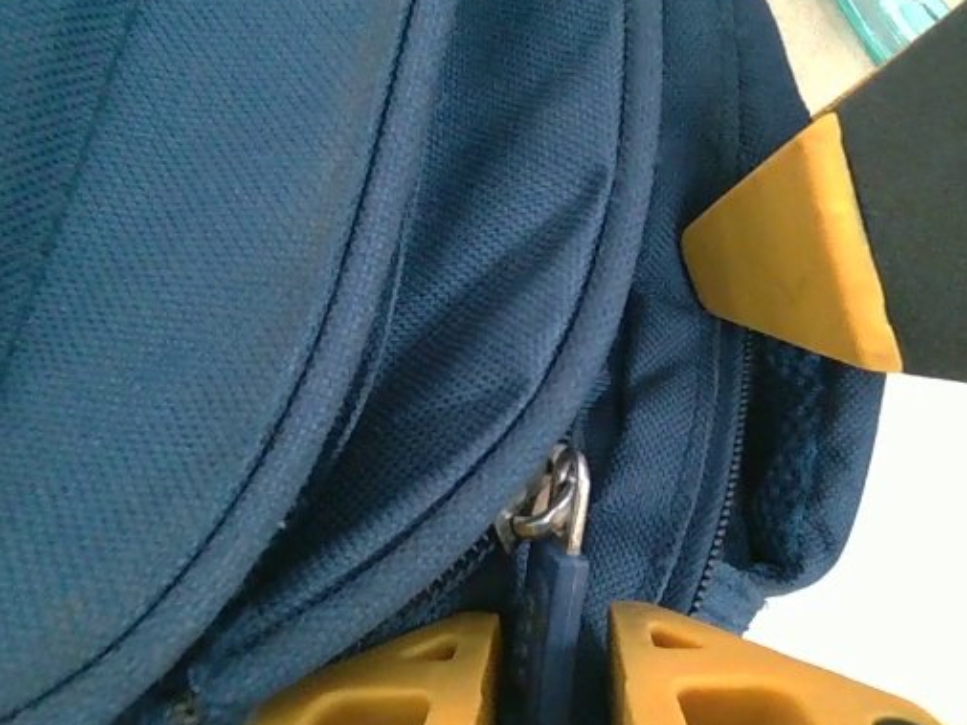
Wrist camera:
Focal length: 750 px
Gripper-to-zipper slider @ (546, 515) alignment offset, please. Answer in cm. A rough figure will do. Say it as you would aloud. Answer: zero centimetres left and two centimetres up
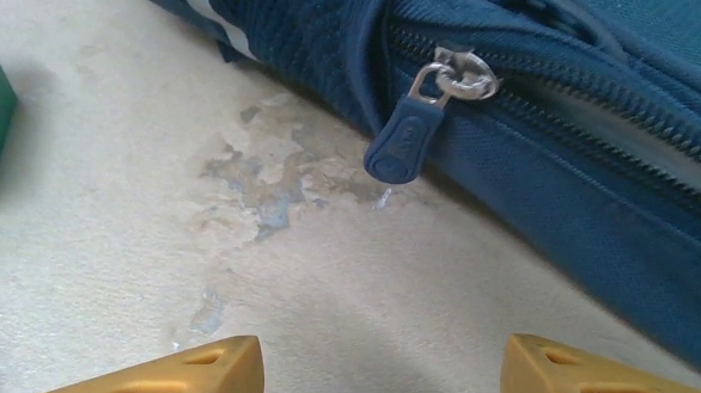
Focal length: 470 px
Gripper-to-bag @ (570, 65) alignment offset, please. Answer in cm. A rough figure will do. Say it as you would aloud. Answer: three centimetres right and six centimetres up
